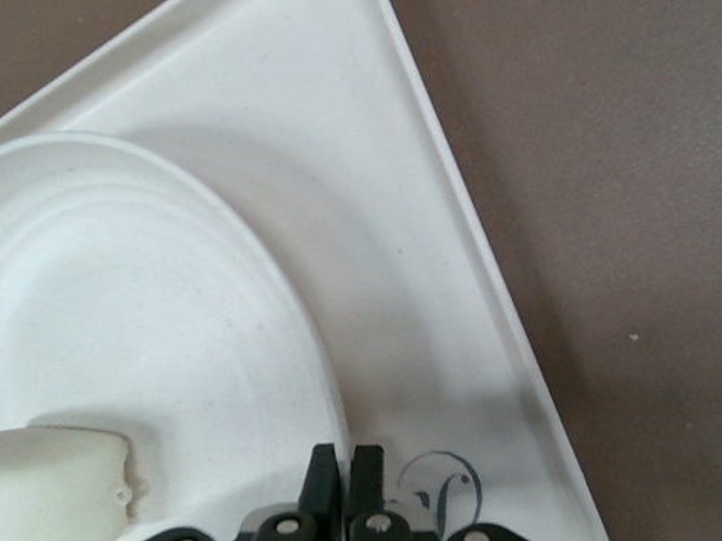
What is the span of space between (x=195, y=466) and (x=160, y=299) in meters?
0.055

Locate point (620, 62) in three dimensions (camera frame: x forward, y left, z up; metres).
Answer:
(0.146, -0.066, 0.053)

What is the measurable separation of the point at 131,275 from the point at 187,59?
73mm

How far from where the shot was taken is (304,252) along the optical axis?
0.585 ft

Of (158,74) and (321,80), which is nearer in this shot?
(321,80)

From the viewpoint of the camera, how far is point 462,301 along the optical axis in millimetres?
161

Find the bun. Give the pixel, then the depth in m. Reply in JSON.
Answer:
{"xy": [29, 495], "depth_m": 0.180}

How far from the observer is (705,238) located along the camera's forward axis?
0.457 ft

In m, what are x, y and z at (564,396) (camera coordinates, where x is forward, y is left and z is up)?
(0.154, -0.054, -0.033)

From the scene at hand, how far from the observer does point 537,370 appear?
153mm

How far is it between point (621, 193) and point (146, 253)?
0.473 ft

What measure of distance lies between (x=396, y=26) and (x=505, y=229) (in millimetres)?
61

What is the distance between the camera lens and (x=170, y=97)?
0.646 feet

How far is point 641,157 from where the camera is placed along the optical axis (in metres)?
0.145

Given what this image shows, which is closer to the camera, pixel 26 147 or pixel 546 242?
pixel 546 242

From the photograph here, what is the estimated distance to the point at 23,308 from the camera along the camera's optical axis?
0.717 feet

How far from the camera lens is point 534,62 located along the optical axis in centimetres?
15.4

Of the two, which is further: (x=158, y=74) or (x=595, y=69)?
(x=158, y=74)

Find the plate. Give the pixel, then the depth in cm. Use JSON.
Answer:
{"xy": [121, 304], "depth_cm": 20.1}

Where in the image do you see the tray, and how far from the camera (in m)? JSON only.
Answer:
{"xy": [413, 244], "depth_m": 0.166}
